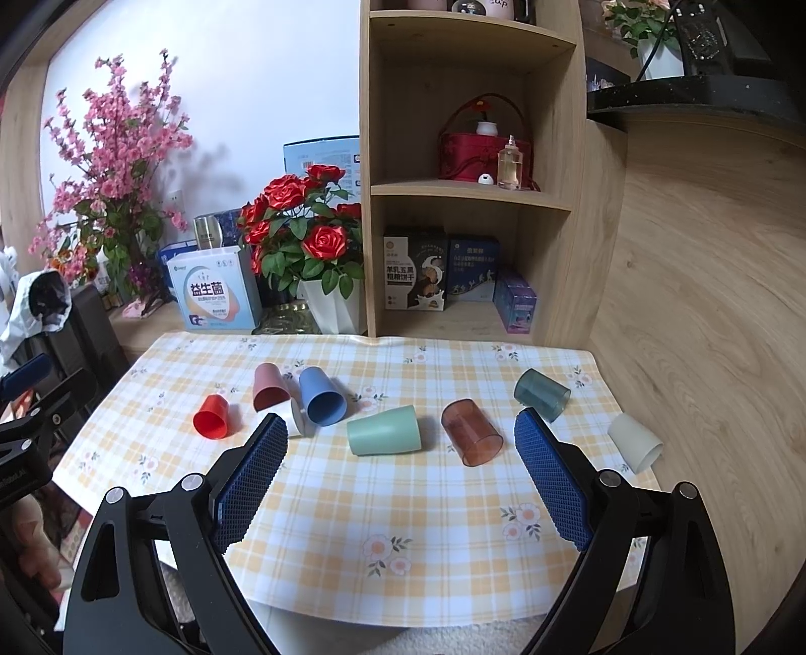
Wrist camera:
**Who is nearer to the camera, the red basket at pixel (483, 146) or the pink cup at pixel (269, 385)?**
The pink cup, I think.

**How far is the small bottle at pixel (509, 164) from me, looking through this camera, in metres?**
Approximately 0.57 metres.

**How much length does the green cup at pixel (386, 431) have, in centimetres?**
It's about 11 centimetres long.

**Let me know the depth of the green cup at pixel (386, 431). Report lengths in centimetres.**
I'd estimate 44 centimetres.

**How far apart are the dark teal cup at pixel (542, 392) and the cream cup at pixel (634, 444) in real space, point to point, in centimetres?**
About 20 centimetres.

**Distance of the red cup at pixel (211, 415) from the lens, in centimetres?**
Maybe 49 centimetres.

